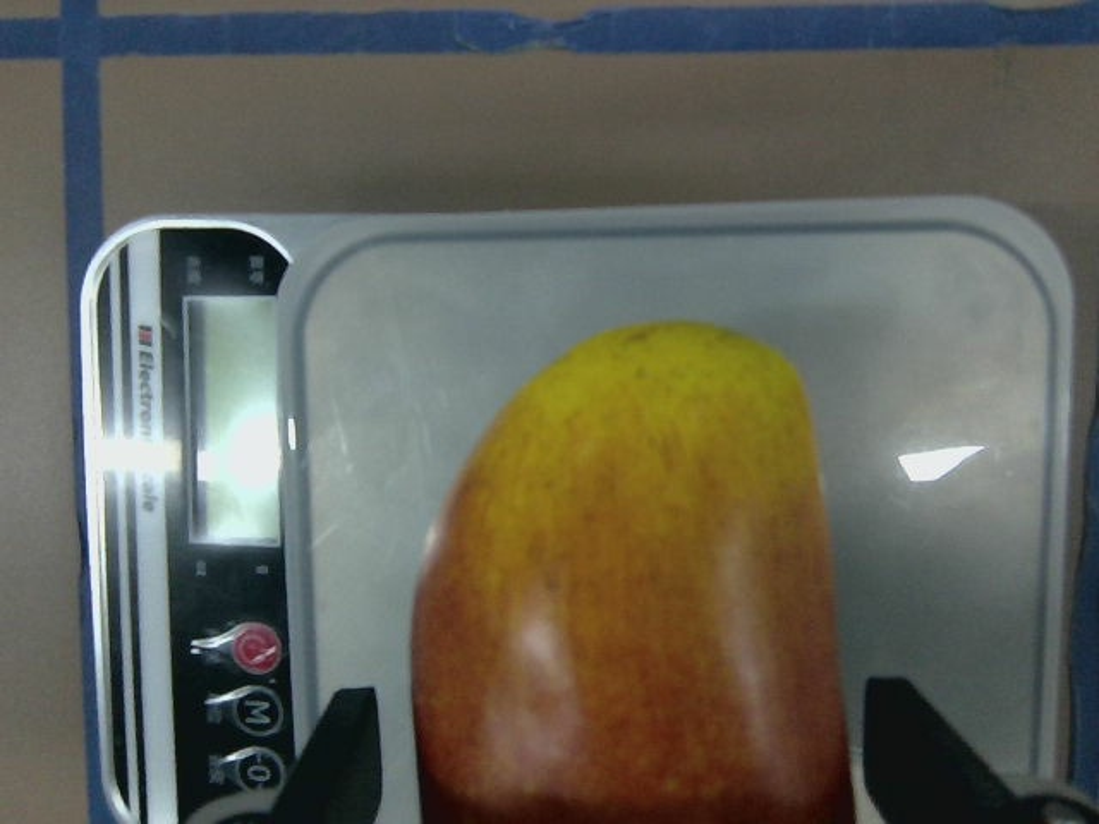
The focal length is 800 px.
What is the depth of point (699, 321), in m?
0.146
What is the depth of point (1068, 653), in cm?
18.1
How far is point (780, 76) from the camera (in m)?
0.178
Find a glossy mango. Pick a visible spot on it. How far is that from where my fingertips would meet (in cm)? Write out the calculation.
Where the fingertips would meet: at (615, 700), depth: about 16.0 cm
Glossy mango: at (627, 661), depth: about 10.5 cm
Forward = object depth - fingertip depth = 10.5 - 16.0 = -5.5 cm
Right of the fingertips: about -0.3 cm
Down from the fingertips: about -2.5 cm
Total distance = sqrt(forward^2 + right^2 + down^2) = sqrt((-5.5)^2 + (-0.3)^2 + (-2.5)^2) = 6.0 cm
